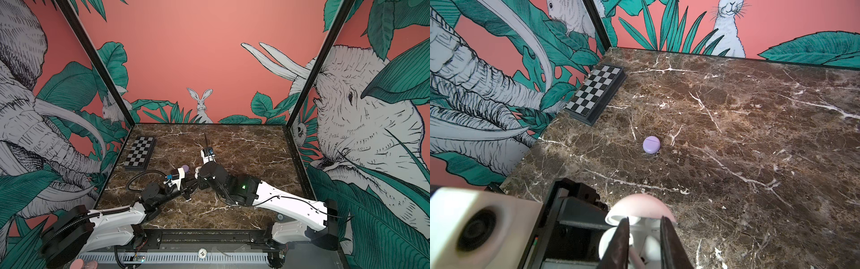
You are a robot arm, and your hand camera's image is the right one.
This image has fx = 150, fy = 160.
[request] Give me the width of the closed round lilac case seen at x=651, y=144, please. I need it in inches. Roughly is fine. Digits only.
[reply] 2
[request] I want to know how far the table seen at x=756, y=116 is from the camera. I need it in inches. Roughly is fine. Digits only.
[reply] 16
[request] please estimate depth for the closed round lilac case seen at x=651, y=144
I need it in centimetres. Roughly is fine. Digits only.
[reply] 42
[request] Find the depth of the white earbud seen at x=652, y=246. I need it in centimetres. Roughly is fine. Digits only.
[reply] 10
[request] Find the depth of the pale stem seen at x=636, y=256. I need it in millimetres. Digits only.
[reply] 92
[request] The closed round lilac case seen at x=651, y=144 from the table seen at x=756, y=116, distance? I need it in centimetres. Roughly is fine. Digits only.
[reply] 29
